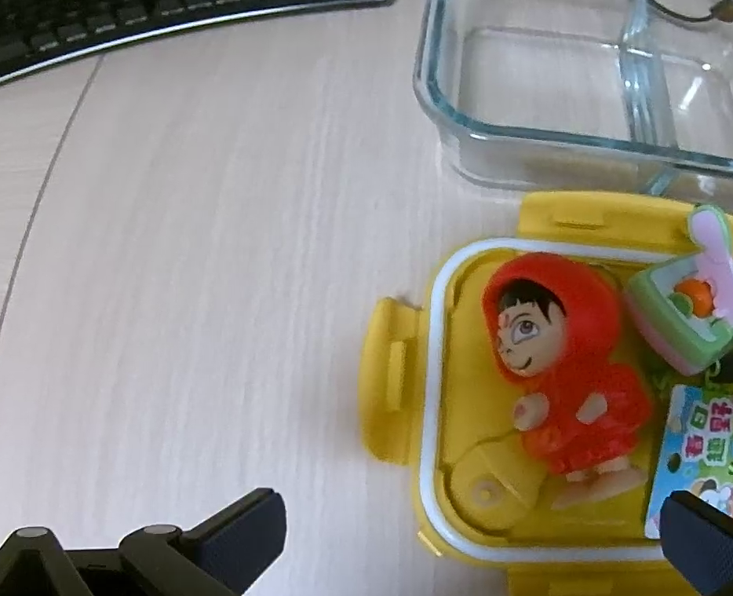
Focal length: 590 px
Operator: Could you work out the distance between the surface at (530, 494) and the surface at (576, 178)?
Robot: Roughly 15 cm.
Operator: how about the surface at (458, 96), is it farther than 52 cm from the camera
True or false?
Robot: false
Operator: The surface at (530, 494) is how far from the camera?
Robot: Its depth is about 21 cm.
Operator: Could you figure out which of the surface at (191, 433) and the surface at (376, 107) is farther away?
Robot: I think the surface at (376, 107).
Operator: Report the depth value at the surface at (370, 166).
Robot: I'd say 29 cm.
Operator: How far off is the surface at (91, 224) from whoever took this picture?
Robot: Looks like 30 cm.
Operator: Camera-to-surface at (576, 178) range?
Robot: 27 cm or so.
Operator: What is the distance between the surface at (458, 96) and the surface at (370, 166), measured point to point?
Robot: The distance is about 6 cm.
